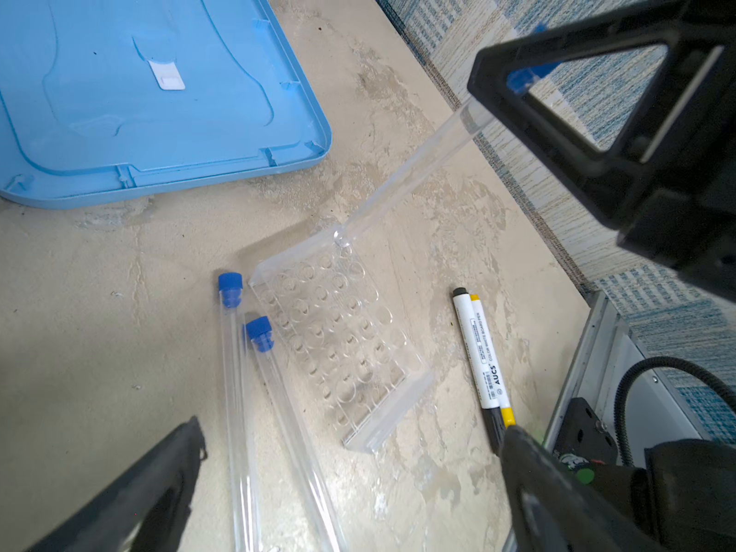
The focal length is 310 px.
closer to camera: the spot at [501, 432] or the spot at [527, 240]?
the spot at [501, 432]
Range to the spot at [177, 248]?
about 0.206 meters
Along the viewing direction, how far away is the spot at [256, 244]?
about 0.236 meters
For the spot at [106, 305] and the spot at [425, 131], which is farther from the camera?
the spot at [425, 131]
